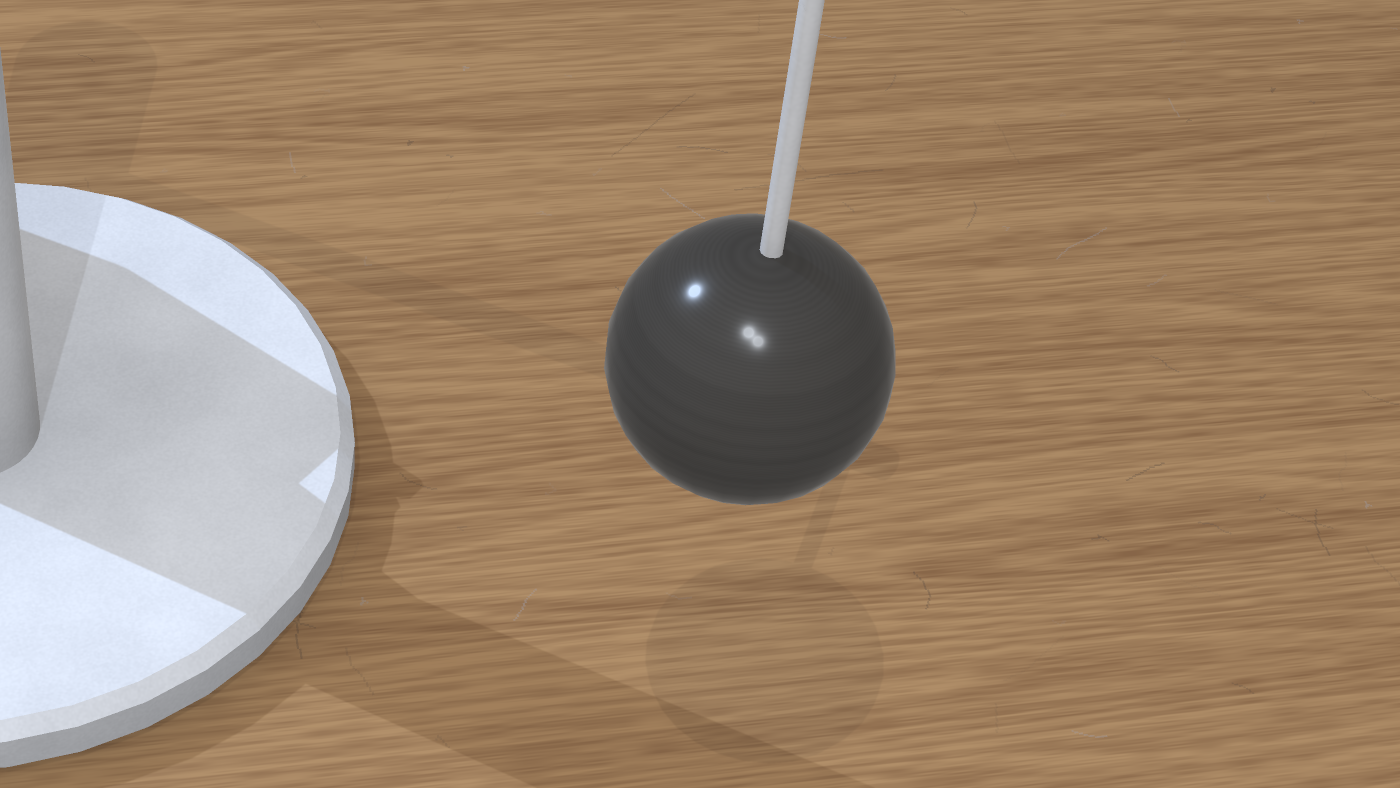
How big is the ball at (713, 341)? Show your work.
Real size ≈ 4.2 cm
Opposite edges: (619, 298), (882, 420)
Size in the image = sqrt((882 - 619)^2 + (420 - 298)^2) = 290 px
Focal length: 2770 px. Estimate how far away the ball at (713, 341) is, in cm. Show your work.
Depth = focal length * real size / size in the image = 2770 * 4.2 / 290 = 40.1 cm
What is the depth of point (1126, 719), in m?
0.57
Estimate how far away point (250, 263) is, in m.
0.61
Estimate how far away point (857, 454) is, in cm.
40.4
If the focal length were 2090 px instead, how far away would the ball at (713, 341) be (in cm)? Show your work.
Depth = focal length * real size / size in the image = 2090 * 4.2 / 290 = 30.3 cm
